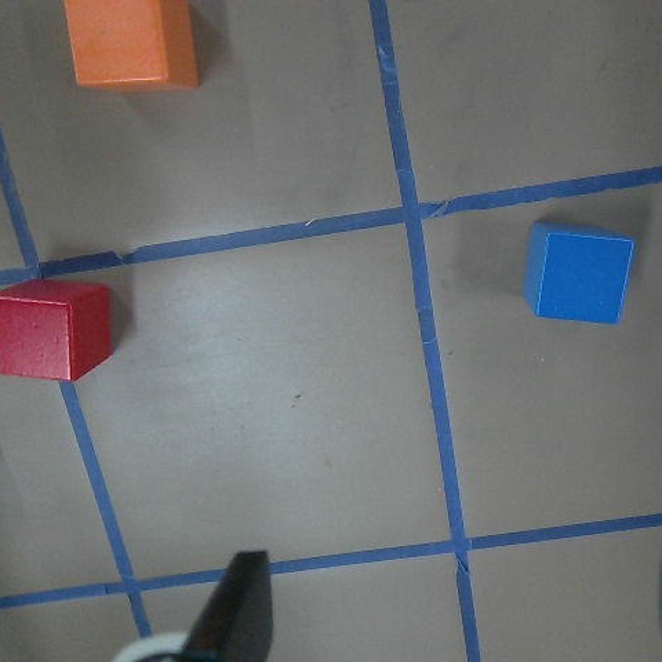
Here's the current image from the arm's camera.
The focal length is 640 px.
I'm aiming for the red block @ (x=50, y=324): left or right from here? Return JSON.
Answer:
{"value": "left"}
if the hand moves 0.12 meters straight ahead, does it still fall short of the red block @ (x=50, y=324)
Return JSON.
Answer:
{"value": true}
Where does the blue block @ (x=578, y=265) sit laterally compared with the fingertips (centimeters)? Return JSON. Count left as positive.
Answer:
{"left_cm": -7.9}
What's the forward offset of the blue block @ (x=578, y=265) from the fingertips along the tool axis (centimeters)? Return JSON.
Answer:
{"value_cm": 20.4}
